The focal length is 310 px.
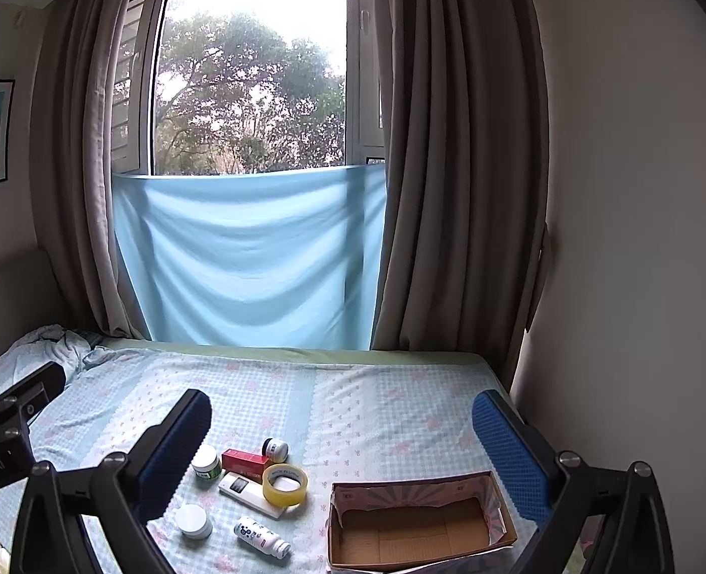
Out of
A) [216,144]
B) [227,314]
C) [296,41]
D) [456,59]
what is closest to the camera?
[456,59]

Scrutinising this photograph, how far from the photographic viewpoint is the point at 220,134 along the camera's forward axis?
104.1cm

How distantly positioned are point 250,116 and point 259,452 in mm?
1127

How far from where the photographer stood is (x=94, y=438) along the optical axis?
1.812ft

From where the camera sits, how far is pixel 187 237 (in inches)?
44.10

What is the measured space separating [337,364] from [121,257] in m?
1.043

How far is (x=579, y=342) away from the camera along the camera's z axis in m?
0.693

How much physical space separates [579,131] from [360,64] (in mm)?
695

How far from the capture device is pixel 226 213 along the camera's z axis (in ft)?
3.604

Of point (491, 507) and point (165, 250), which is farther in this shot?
point (165, 250)

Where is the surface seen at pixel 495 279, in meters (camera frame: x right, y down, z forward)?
(0.471, -0.029, 0.951)

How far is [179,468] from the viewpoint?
76mm

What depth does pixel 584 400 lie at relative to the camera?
63.9 cm

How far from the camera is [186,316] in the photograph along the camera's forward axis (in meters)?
1.224

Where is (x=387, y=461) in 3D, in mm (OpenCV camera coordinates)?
(85, 403, 636)

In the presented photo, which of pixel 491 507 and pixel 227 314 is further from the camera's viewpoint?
pixel 227 314

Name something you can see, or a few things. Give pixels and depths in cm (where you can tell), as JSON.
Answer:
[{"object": "small dark jar", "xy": [275, 448], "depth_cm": 61.0}, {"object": "white-lidded dark jar", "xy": [205, 459], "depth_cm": 55.1}, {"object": "white round jar", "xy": [193, 520], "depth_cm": 41.8}, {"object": "bed sheet", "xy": [365, 405], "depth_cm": 81.2}, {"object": "wall", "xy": [641, 263]}, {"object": "red box", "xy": [245, 459], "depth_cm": 57.6}]

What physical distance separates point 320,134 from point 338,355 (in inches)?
31.00
